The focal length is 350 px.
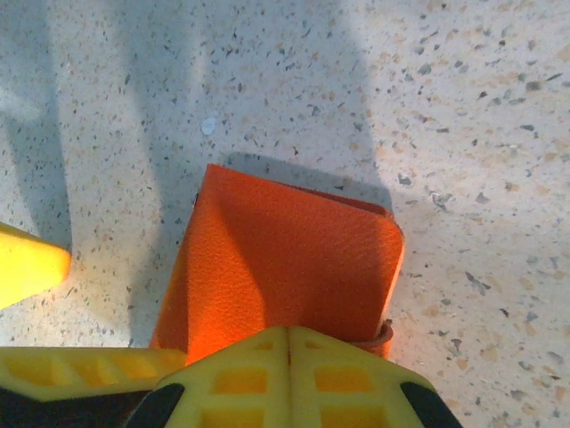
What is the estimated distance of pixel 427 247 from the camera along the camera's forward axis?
92 millimetres

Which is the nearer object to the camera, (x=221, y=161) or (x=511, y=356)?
(x=511, y=356)

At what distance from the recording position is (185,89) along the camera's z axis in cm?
14.2

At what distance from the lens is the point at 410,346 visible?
0.090 m

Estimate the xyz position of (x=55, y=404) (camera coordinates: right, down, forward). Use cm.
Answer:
(-4.2, 3.4, 6.3)

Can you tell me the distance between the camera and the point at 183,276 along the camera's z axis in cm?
11.0

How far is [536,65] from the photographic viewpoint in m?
0.088

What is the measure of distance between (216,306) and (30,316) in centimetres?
11.9

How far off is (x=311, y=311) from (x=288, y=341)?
1.2cm

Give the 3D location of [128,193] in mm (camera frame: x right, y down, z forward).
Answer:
(-67, -10, 147)

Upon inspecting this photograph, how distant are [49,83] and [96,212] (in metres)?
0.092

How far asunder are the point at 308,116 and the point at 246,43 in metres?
0.043

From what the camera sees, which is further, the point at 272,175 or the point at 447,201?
the point at 272,175

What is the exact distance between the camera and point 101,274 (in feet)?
0.481

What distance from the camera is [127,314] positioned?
0.136 meters

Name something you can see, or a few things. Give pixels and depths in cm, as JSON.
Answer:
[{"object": "card holder", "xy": [285, 259], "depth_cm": 9.5}]

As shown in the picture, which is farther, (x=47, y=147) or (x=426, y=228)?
(x=47, y=147)

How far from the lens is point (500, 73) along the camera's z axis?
0.298 feet
